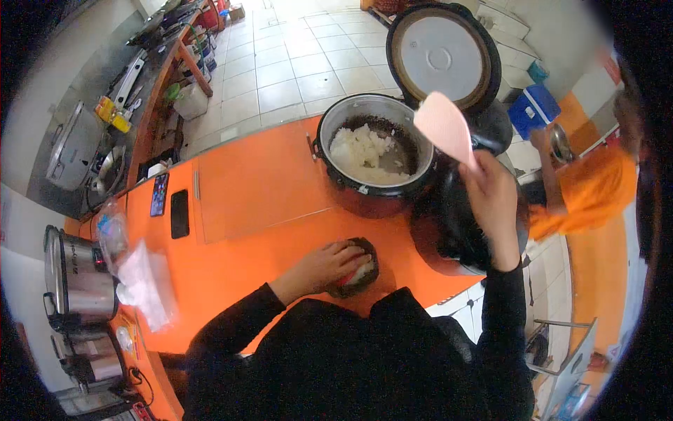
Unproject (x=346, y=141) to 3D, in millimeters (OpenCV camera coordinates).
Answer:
(59, -169, 519)

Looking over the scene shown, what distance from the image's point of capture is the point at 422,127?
0.27 m

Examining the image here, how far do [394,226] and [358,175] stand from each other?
151mm

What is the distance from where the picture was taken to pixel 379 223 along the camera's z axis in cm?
47.4

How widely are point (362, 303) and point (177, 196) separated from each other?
0.68 m

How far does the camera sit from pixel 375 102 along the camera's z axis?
0.46m

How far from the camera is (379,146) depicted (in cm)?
52.1

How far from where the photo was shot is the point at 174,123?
157.4 cm

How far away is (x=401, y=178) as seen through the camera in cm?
46.8

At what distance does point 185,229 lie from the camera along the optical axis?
1.960ft

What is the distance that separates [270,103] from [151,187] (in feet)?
4.59

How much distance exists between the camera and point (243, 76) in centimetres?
189.3

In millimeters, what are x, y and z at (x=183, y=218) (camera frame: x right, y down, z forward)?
(-465, 29, 612)

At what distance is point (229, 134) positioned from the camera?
2.343 ft

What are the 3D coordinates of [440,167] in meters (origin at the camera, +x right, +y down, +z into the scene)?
(0.245, -0.088, 0.397)
